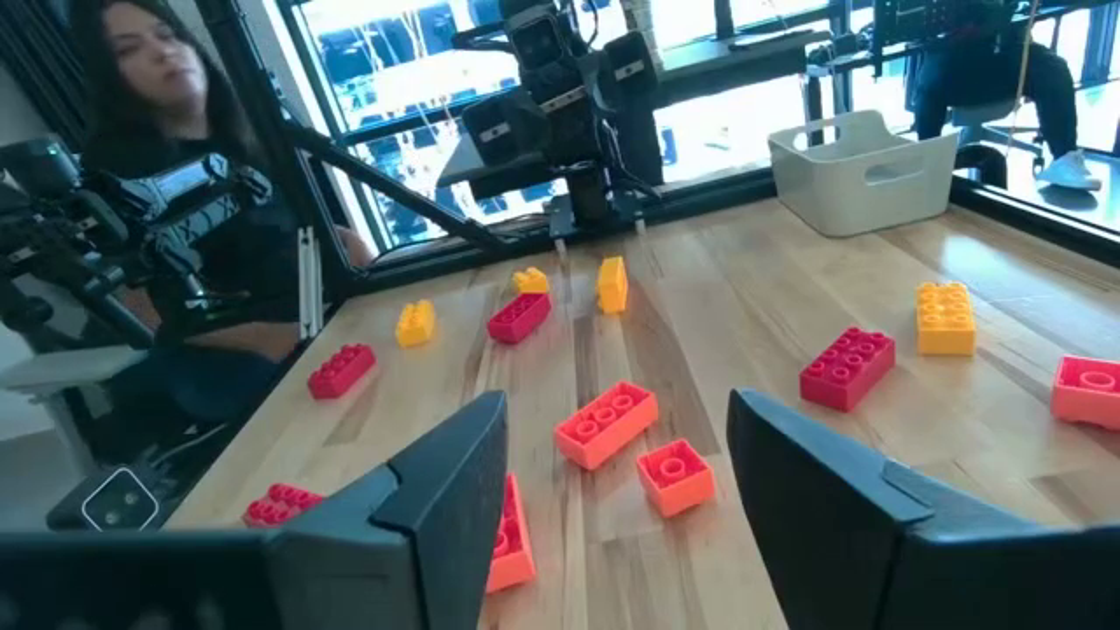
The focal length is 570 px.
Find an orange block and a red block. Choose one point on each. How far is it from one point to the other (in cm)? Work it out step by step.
Orange block: pixel (608, 422), depth ≈ 36.0 cm
Red block: pixel (853, 364), depth ≈ 35.7 cm
Gap in the image plane ≈ 15.9 cm
Depth gap = 36.0 - 35.7 = 0.3 cm
Straight-line distance = sqrt(gap in the image plane^2 + depth gap^2) = sqrt(15.9^2 + 0.3^2) = 15.9 cm
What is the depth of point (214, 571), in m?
0.04
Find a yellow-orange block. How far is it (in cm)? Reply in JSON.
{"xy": [947, 324], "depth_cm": 37.1}
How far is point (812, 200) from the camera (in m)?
0.59
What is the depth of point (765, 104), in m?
3.07
